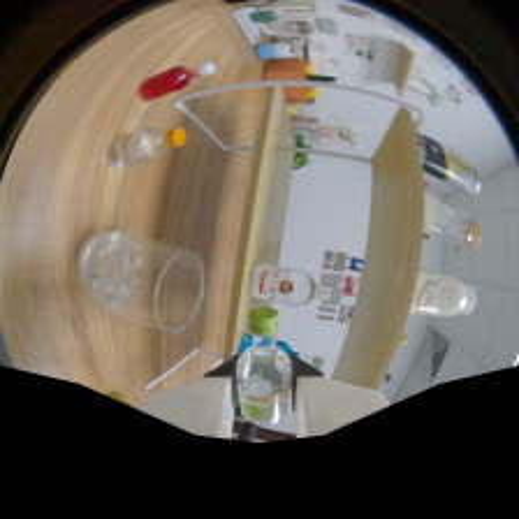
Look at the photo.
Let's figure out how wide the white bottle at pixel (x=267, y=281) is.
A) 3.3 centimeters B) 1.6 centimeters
A
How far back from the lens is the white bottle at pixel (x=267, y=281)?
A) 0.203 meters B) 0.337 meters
A
